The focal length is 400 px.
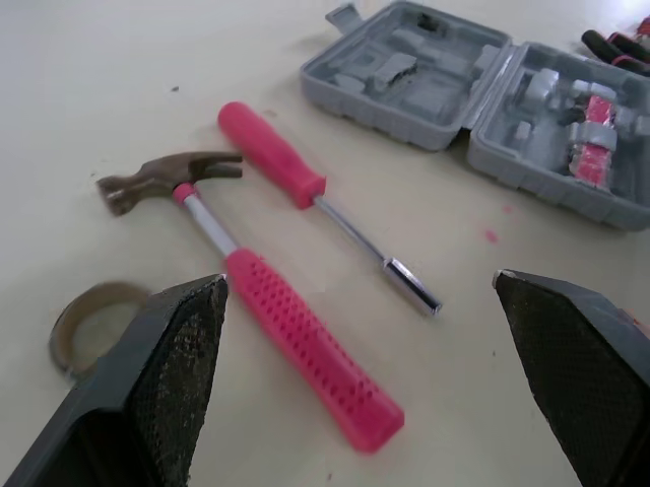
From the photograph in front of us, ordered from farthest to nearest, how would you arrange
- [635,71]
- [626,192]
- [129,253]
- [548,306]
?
[635,71] → [626,192] → [129,253] → [548,306]

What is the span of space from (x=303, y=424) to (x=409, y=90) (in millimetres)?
238

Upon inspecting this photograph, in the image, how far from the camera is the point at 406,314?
0.592 ft

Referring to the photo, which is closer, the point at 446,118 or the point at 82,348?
the point at 82,348

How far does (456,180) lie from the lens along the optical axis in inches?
9.73

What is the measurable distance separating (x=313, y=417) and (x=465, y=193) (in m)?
0.159

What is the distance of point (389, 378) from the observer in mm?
161

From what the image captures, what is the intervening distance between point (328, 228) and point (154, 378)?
0.501 feet

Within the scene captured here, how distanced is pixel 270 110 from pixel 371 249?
0.433ft

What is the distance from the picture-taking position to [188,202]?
0.196 meters

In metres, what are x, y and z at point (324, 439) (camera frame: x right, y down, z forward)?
(-0.001, 0.067, 0.144)

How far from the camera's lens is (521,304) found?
0.091 meters

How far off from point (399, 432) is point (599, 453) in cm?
9.0

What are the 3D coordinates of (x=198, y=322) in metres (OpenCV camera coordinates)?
(-0.026, 0.015, 0.082)

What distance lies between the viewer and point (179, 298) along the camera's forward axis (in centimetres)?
7.8

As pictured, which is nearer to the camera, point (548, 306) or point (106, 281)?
point (548, 306)

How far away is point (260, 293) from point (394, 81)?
203 mm

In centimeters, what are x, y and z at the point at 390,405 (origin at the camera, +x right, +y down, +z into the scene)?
(2.2, 5.4, 14.0)

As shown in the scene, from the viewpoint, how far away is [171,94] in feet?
0.861

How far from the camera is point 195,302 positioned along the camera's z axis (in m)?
0.080

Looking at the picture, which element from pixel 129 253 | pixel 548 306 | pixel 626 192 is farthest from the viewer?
pixel 626 192

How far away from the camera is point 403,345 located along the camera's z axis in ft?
0.558

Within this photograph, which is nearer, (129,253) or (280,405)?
(280,405)
